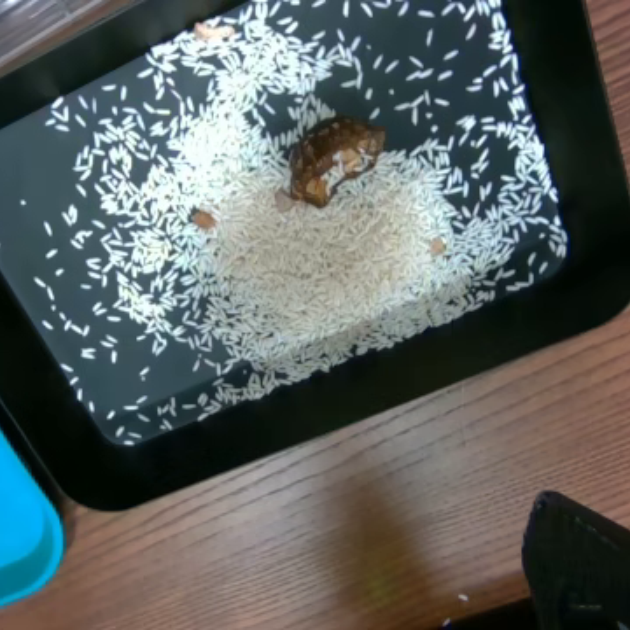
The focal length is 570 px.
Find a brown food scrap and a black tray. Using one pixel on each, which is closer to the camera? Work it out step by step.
Brown food scrap: at (343, 140), depth ≈ 22.9 cm
Black tray: at (112, 475), depth ≈ 28.7 cm
Depths: 22.9 < 28.7
Closer to the camera: brown food scrap
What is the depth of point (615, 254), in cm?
24.4
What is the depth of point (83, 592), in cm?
33.6
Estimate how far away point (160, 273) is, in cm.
26.9
